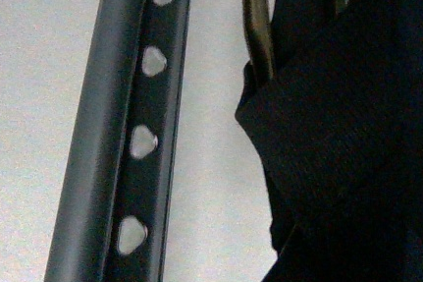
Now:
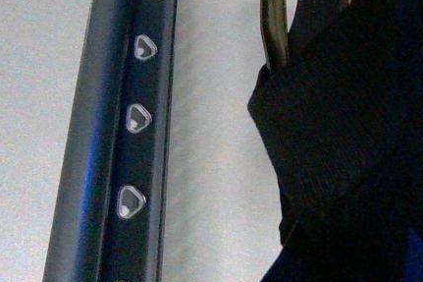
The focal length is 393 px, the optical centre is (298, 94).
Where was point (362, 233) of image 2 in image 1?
on the gripper
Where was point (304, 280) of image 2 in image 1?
on the gripper
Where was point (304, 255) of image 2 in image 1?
on the gripper
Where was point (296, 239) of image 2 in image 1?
on the gripper
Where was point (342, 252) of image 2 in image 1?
on the gripper
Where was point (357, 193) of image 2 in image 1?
on the gripper
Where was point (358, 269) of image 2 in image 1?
on the gripper
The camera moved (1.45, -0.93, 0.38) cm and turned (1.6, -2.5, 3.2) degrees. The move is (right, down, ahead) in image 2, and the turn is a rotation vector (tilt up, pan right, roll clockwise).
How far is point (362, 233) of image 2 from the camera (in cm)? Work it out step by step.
In image 1: it moves with the camera, so can't triangulate
Depth ~ 6.6 cm
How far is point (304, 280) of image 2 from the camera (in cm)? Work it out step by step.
In image 1: it moves with the camera, so can't triangulate
Depth ~ 6.1 cm
